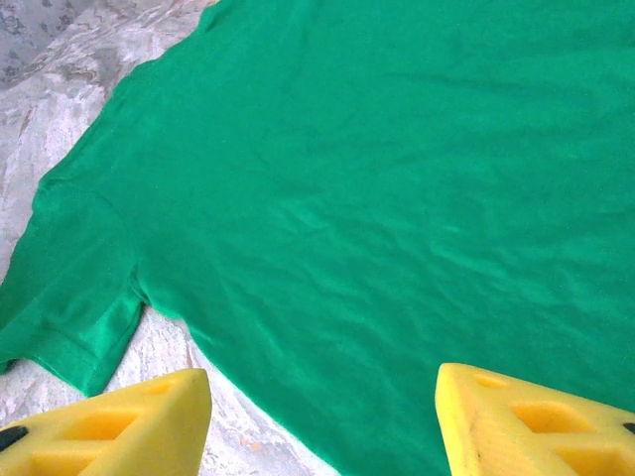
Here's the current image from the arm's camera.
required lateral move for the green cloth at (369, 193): right
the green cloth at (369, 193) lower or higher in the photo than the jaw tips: higher
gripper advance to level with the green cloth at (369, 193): 16.2 cm
